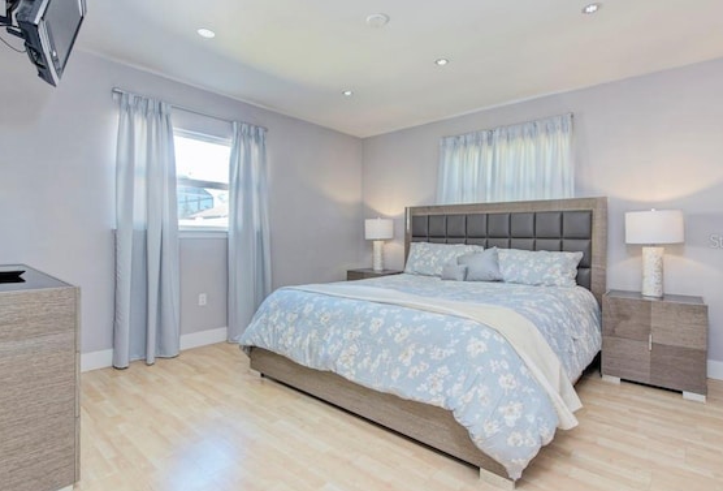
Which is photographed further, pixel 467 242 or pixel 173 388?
pixel 467 242

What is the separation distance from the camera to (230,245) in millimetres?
3958

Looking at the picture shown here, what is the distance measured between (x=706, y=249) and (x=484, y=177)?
200 centimetres

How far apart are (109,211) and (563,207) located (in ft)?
13.3

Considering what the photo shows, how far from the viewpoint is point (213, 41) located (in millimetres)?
2819

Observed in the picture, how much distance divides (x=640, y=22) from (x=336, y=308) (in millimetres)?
2732

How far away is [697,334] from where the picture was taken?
2571 mm

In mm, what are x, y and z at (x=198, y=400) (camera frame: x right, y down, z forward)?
(-1107, 1049, 2619)

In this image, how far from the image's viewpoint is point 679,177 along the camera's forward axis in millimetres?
3076

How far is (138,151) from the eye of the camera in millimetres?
3349

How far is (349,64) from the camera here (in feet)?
10.4

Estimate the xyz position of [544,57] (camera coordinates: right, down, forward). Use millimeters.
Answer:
(1454, -1491, 2967)

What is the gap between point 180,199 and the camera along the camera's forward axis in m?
3.74

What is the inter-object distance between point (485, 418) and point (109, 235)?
10.6 ft

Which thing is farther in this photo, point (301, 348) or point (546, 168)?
point (546, 168)

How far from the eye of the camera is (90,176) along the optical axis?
3.14m

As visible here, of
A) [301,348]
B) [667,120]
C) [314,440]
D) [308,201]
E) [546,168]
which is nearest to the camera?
[314,440]

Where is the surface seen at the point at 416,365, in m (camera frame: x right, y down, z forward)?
(0.28, 0.61, 1.94)

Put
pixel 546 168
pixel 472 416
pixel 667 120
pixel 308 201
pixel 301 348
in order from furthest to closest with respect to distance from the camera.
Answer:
pixel 308 201, pixel 546 168, pixel 667 120, pixel 301 348, pixel 472 416

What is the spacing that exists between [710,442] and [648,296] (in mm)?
1152

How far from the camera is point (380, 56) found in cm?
301

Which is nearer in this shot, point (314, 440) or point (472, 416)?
point (472, 416)

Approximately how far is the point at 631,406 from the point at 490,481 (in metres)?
1.43
